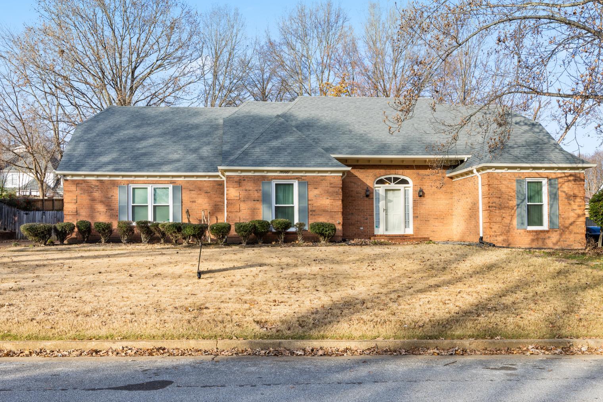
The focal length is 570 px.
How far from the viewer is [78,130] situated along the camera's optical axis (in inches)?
934

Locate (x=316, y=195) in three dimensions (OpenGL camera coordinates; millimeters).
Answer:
(558, 214, -20884)

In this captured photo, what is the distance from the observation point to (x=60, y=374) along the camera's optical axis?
6.29 meters

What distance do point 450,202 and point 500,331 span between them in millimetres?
15015

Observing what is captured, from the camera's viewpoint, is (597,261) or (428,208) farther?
(428,208)

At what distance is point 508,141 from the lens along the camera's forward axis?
21859mm

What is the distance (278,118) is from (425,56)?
422 inches

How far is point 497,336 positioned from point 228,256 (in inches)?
351

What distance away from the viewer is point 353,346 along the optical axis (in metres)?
7.74

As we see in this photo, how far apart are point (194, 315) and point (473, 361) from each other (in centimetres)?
438

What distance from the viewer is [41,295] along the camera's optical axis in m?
10.5

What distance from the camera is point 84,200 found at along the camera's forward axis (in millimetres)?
21343

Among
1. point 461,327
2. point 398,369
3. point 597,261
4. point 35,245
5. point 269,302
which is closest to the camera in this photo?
point 398,369

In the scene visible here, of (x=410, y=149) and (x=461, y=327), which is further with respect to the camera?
(x=410, y=149)

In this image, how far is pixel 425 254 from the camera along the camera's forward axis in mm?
16553

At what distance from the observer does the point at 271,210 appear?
817 inches

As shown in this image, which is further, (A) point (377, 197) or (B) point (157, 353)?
(A) point (377, 197)

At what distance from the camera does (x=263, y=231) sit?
20071mm

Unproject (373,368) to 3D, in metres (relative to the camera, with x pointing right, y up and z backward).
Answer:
(0.86, -2.01, -6.72)

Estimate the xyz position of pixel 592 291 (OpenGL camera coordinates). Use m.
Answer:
(5.76, -1.79, -11.31)

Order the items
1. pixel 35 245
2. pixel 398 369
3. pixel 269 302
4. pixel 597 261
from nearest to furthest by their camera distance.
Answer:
pixel 398 369, pixel 269 302, pixel 597 261, pixel 35 245

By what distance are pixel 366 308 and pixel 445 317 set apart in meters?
1.35

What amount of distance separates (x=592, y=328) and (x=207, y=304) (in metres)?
6.24
